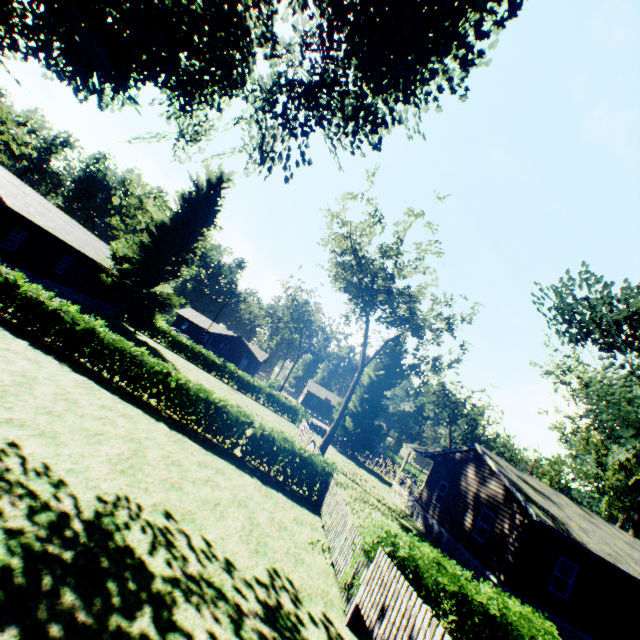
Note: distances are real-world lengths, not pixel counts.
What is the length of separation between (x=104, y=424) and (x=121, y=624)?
6960 mm

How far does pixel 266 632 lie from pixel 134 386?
11410 millimetres

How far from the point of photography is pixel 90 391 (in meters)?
12.1

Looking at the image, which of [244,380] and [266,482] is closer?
[266,482]

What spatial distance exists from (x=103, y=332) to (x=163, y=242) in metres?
20.0

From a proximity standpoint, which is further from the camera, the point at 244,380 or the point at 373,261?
the point at 244,380

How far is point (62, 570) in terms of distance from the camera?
4809 millimetres

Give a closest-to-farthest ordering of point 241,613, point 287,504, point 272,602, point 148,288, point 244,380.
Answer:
point 241,613 → point 272,602 → point 287,504 → point 148,288 → point 244,380

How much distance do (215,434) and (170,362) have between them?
18.0 m

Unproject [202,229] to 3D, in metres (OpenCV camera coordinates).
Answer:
(-12.39, -9.54, 33.75)

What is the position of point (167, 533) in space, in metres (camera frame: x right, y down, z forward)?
(-3.30, 4.62, 6.93)

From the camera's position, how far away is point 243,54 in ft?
42.1

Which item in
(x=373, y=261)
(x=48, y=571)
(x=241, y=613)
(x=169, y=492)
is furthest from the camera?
(x=373, y=261)

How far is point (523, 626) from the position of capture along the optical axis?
7863 mm

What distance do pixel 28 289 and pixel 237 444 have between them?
11.9m

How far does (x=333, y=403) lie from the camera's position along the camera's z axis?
7206cm

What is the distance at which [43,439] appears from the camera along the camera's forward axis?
761 cm

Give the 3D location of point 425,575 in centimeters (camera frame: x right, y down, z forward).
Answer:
(256, 619, 775)

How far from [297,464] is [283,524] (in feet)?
12.2

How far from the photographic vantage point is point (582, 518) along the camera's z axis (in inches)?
718

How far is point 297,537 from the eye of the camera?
10.3 m

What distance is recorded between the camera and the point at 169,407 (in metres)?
14.2

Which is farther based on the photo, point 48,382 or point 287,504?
point 287,504
